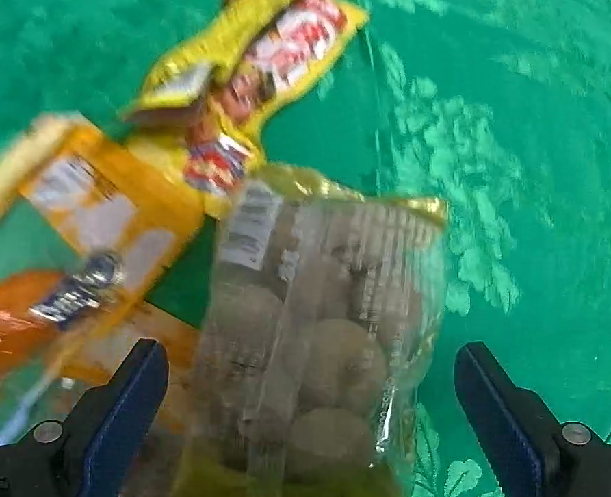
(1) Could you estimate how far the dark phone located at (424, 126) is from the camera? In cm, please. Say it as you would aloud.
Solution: Not in frame
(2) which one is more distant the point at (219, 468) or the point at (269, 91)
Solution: The point at (269, 91)
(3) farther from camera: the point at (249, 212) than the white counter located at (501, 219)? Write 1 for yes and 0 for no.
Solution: Not in this picture
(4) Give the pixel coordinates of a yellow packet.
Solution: (258, 80)
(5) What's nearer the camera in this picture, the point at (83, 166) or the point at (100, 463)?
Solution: The point at (100, 463)
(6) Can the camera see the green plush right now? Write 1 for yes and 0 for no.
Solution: 0
